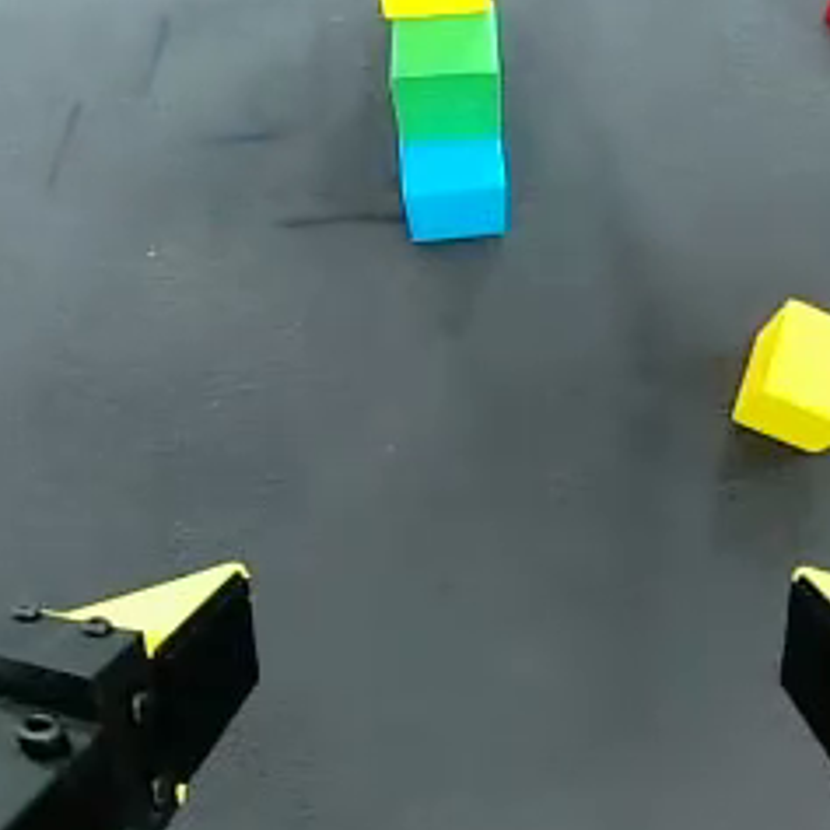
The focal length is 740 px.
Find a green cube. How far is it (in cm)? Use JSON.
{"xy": [439, 57], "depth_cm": 19.2}
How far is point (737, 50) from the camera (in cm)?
27.5
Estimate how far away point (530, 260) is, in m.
0.236
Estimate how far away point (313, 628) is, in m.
0.191
